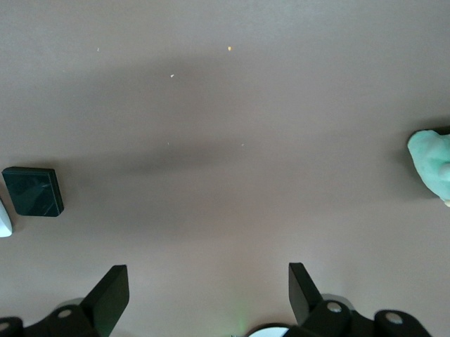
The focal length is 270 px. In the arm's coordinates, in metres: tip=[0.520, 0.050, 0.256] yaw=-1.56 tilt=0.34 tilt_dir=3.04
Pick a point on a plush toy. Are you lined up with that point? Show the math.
Plush toy: at (429, 147)
Where the gripper would land: (223, 132)
Error right in the image ≈ 0.276 m
Error up in the image ≈ -0.009 m
Image right, in the arm's axes = (cos(yaw), sin(yaw)) = (cos(-1.56), sin(-1.56)) = (0.011, -1.000)
Image up, in the arm's axes = (-sin(yaw), cos(yaw)) = (1.000, 0.011)
Move = error right · image right + error up · image up = 0.276 · (0.011, -1.000) + (-0.009) · (1.000, 0.011) = (-0.006, -0.276) m
Target = tip + move = (0.520, 0.050) + (-0.006, -0.276) = (0.514, -0.226) m
Distance to move = √((-0.006)² + (-0.276)²) = 0.276 m
Lined up (within 0.02 m)? 0.276 ≥ 0.02, so no
